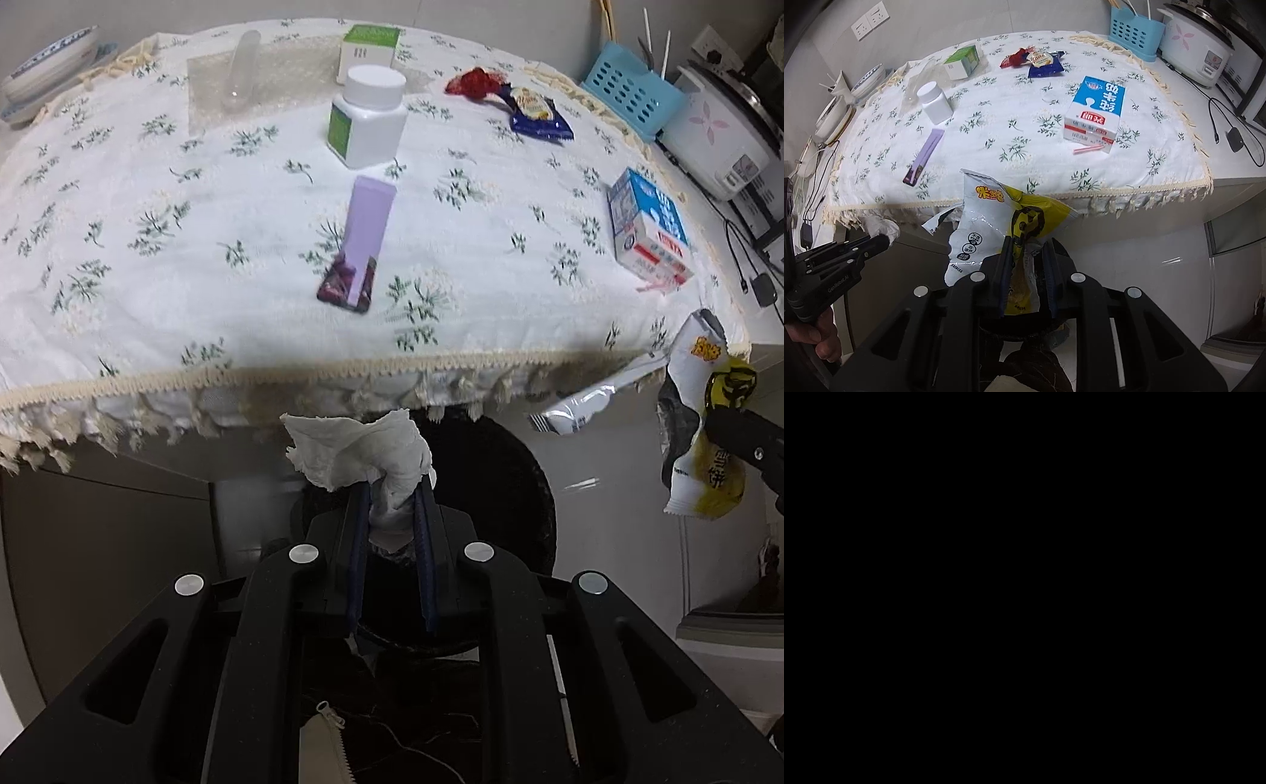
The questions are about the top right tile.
> Which is more close to camera, the spot at (x=1040, y=65) or the spot at (x=888, y=170)?
Options: the spot at (x=1040, y=65) | the spot at (x=888, y=170)
the spot at (x=888, y=170)
> Depth to the spot at (x=940, y=182), please.
Options: 46.4 cm | 22.4 cm
22.4 cm
> How far away from the viewer does the spot at (x=978, y=113) sit?
Options: 42.9 cm | 17.5 cm | 27.4 cm
27.4 cm
> How far is the spot at (x=1183, y=255) from where the picture was taken?
Options: 87.2 cm | 182.3 cm | 41.7 cm | 381.0 cm
87.2 cm
> For the spot at (x=925, y=79) and the spot at (x=1115, y=238), which is farther from the camera?
Options: the spot at (x=925, y=79) | the spot at (x=1115, y=238)
the spot at (x=1115, y=238)
> Work out how far the spot at (x=888, y=170) is from the spot at (x=1115, y=238).
Options: 201.2 cm | 106.3 cm | 720.9 cm | 380.8 cm
106.3 cm
> Using depth, how far is the spot at (x=1183, y=255) from the spot at (x=940, y=182)?
Options: 75.3 cm | 464.4 cm | 138.1 cm | 253.3 cm
138.1 cm
> how far is the spot at (x=1040, y=65) from the spot at (x=978, y=113) in real life
Options: 62.6 cm | 15.9 cm | 31.6 cm
15.9 cm
